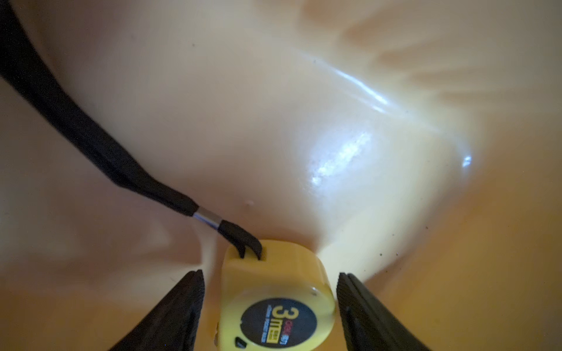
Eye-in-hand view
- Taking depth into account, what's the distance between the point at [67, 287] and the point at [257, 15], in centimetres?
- approx 14.3 centimetres
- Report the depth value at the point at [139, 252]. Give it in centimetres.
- Roughly 9.5 centimetres from the viewpoint.
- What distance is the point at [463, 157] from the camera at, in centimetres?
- About 9.7 centimetres from the camera.
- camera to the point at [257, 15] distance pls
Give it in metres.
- Estimated at 0.066 metres.
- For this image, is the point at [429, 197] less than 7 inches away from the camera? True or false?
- True
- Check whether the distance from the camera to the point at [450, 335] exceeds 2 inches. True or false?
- True
